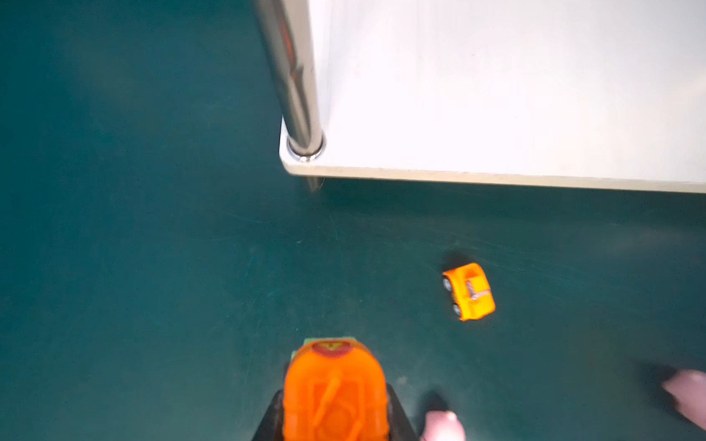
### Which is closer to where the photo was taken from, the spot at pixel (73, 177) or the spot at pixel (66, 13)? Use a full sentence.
Between the spot at pixel (66, 13) and the spot at pixel (73, 177), the nearer to the camera turns out to be the spot at pixel (73, 177).

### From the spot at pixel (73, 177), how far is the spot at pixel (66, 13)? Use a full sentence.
distance from the spot at pixel (73, 177) to the spot at pixel (66, 13) is roughly 192 mm

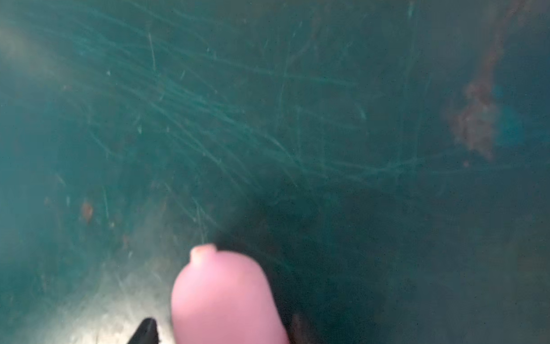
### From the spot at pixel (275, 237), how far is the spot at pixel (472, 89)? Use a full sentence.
distance from the spot at pixel (275, 237) to the spot at pixel (472, 89) is roughly 75 mm

